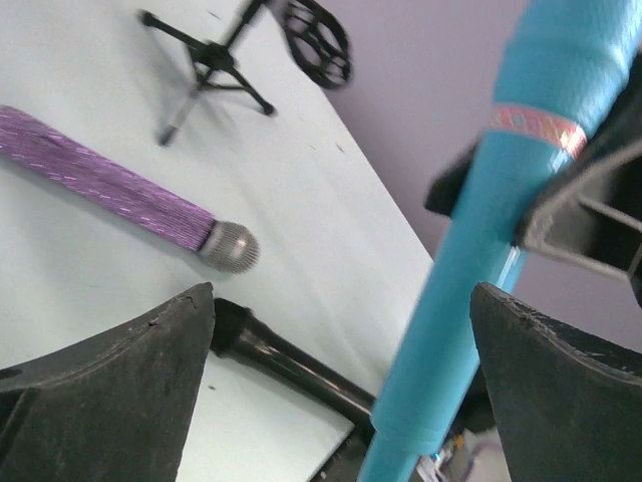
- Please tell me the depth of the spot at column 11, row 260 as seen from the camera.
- 13.0 in or so.
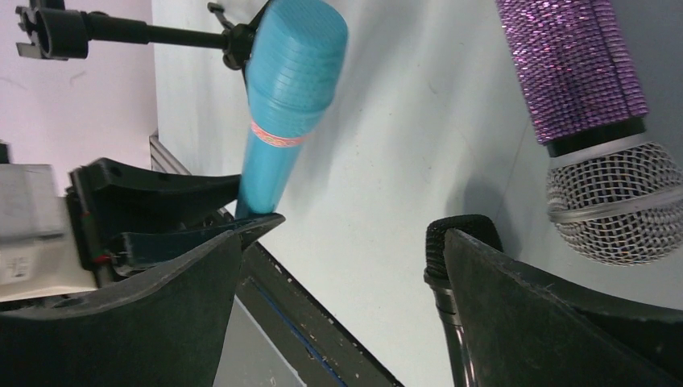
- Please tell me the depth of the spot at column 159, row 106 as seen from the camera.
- 26.1 in or so.
